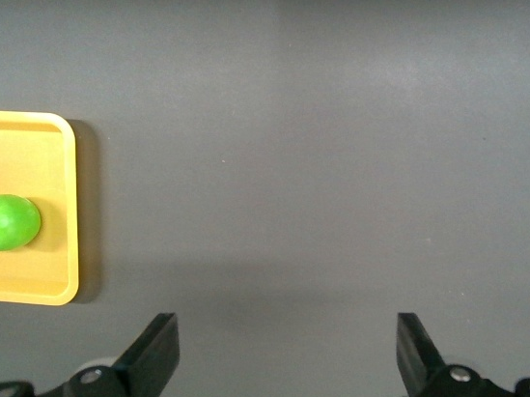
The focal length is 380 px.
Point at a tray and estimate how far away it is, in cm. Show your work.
Position in the image: (35, 164)
Edges: (35, 113), (35, 303)
Apparent size = 303 - 113 = 190 px
Real size ~ 26.8 cm
Distance from the camera = focal length * real size / apparent size = 380 * 26.8 / 190 = 53.6 cm
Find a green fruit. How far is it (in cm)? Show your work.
Position in the image: (15, 212)
Edges: (16, 196), (16, 247)
Apparent size = 247 - 196 = 51 px
Real size ~ 6.9 cm
Distance from the camera = focal length * real size / apparent size = 380 * 6.9 / 51 = 51.4 cm
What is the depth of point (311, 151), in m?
0.496
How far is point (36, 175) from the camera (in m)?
0.532
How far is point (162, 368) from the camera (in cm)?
13.7
